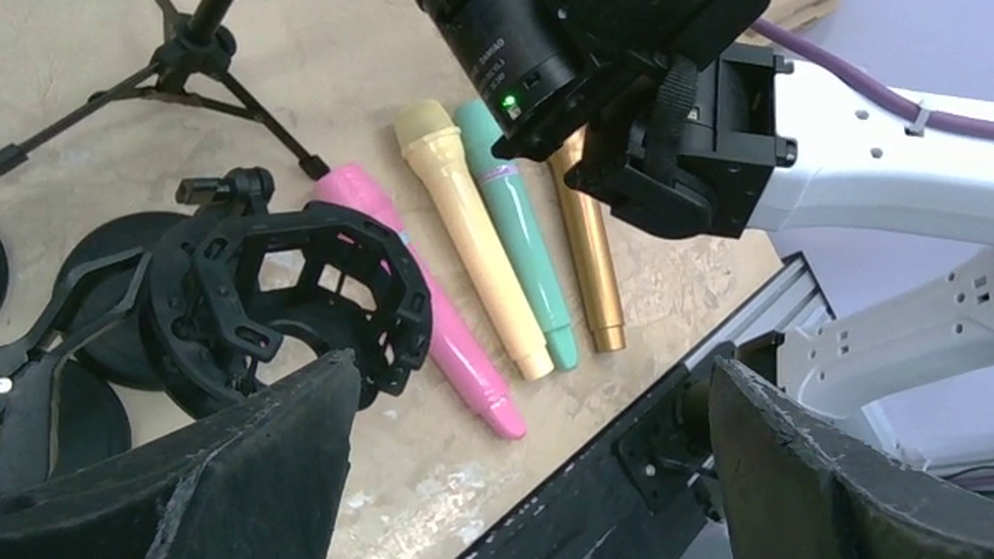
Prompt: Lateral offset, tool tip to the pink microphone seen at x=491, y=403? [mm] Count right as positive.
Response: -51

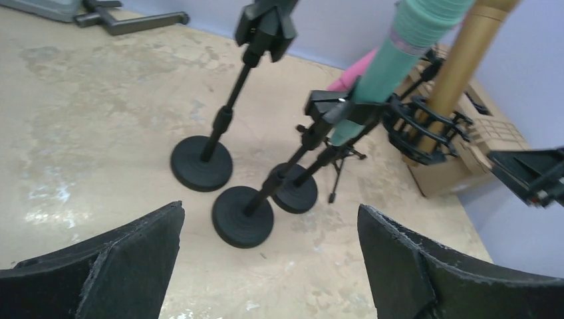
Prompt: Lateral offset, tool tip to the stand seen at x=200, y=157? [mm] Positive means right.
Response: -140

